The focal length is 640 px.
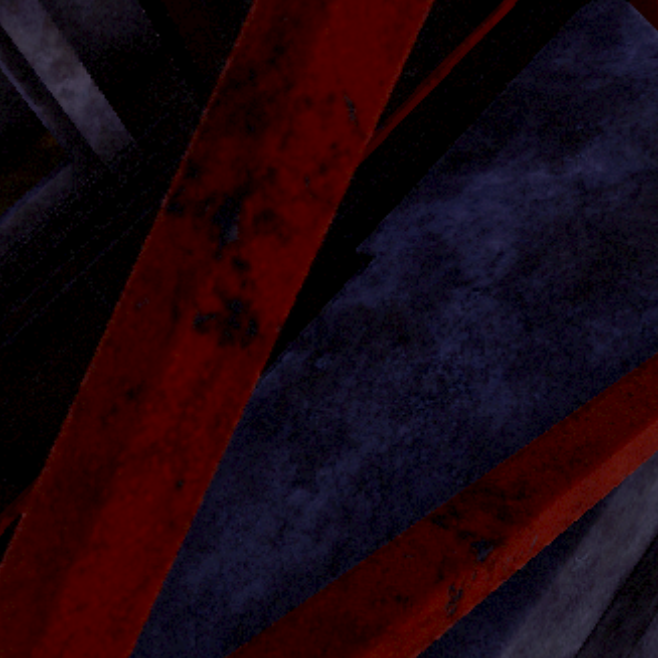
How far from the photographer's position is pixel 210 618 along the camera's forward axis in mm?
1945

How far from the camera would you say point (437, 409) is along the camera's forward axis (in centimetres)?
215

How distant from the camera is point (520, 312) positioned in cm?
228

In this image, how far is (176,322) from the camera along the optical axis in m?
0.41

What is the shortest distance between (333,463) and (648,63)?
213 centimetres

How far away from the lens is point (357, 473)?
2095 mm

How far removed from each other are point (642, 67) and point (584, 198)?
2.58 feet

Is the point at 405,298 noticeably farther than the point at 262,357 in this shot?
Yes

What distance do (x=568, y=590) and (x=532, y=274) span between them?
1.02 m

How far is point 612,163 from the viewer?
8.44 ft

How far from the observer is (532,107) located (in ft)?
9.76

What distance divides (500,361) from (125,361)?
187cm

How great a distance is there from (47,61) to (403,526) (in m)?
8.31

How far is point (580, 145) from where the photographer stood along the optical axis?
270 cm

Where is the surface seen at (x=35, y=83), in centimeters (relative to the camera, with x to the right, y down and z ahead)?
(-399, -333, 808)

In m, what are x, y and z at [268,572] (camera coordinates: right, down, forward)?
(-0.20, 0.74, 1.98)

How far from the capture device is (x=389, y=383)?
2280mm

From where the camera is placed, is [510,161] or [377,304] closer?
[377,304]

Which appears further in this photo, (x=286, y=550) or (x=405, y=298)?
(x=405, y=298)

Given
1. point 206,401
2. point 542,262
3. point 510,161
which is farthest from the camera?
point 510,161

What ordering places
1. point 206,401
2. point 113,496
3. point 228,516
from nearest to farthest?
point 113,496 → point 206,401 → point 228,516

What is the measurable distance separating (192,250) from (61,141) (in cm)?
945

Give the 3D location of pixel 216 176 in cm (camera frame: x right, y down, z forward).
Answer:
(-8, -10, 43)
